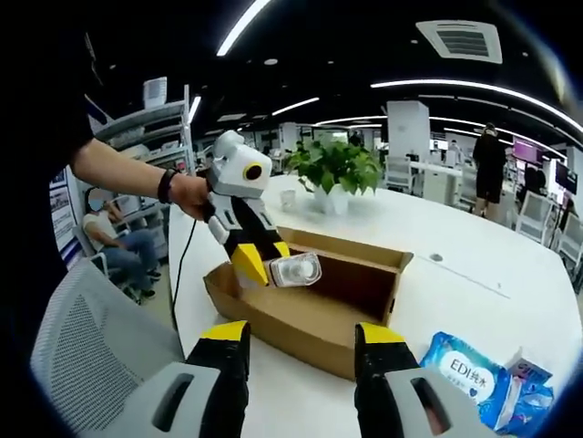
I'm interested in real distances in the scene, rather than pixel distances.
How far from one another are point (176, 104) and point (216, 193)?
222.8 cm

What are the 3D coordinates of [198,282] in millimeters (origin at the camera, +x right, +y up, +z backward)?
(-255, -120, -423)

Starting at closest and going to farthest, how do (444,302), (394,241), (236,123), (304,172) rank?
(444,302), (394,241), (304,172), (236,123)

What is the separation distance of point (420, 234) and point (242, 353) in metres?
0.65

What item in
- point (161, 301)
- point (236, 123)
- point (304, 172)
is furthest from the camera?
point (236, 123)

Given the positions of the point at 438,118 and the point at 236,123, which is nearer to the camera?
the point at 438,118

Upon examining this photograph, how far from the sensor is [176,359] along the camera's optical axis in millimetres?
226

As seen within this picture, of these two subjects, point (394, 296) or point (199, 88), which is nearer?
point (394, 296)

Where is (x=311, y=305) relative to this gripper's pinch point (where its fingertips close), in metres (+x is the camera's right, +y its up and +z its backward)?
(0.010, -0.077, -0.215)

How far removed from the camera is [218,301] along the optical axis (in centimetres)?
30.1

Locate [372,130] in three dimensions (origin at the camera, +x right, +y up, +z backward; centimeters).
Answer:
(223.1, 324.3, -508.8)

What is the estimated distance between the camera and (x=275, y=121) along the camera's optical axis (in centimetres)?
556.6

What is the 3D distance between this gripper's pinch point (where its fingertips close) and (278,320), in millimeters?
106

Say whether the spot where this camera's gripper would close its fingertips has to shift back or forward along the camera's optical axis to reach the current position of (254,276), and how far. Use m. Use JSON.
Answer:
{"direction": "forward", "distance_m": 0.058}

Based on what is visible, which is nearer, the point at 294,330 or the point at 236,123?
the point at 294,330

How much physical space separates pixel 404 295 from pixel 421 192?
3301 mm

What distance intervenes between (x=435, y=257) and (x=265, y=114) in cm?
628.3

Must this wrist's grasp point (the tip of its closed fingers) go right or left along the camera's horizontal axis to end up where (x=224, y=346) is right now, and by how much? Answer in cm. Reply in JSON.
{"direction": "left", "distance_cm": 4.7}

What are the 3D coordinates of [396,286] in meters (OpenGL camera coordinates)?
(0.137, -0.074, -0.244)

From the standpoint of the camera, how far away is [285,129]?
221.63 inches

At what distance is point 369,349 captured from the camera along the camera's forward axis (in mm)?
72

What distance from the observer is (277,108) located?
4984 millimetres

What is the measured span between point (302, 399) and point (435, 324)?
0.834 ft

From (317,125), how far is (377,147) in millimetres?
2067

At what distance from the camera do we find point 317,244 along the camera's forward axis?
0.51 metres

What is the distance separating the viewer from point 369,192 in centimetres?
107.0

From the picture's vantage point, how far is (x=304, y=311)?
1.080 feet
